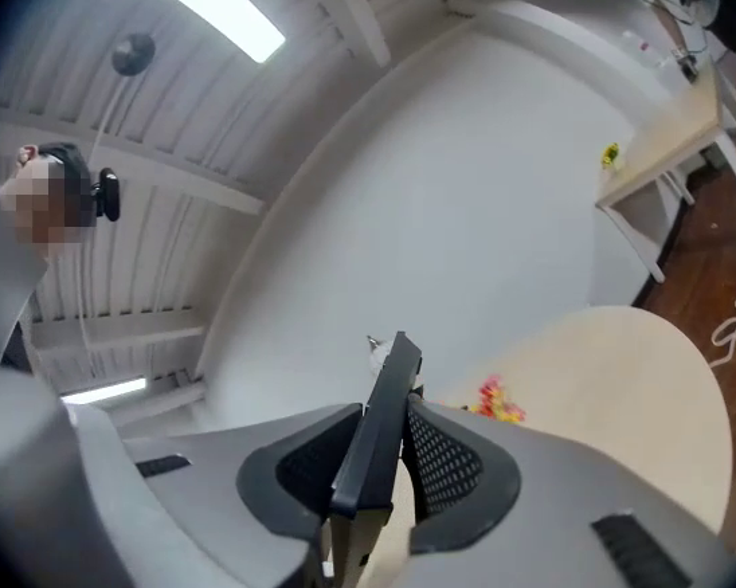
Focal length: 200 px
depth reading for the spot at (x=277, y=228) (m): 1.71
the spot at (x=294, y=117) depth beyond the spot at (x=545, y=261) (m): 0.43
distance from camera to the spot at (x=476, y=149) (m): 1.10
the spot at (x=423, y=305) observed depth (m): 1.29
lens-to-spot at (x=267, y=148) distance (m): 1.49
the spot at (x=433, y=130) depth from viewpoint (m): 1.19
dist the spot at (x=545, y=261) to the spot at (x=433, y=130) (m): 1.19
